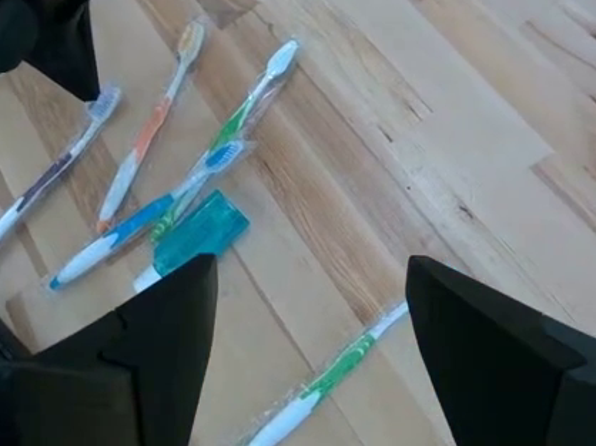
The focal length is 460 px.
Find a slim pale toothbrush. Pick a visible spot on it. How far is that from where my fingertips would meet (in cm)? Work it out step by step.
Where the fingertips would meet: pixel (313, 273), depth ≈ 10.9 cm
Slim pale toothbrush: pixel (190, 43), depth ≈ 38.7 cm
Ahead = object depth − fingertip depth = 38.7 − 10.9 = 27.8 cm
Right of the fingertips ≈ -7.6 cm
Down from the fingertips ≈ -14.5 cm
Total distance = √(ahead² + right² + down²) = √(27.8² + (-7.6)² + (-14.5)²) = 32.3 cm
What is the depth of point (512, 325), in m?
0.070
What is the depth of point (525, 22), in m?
0.340
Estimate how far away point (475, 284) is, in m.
0.088
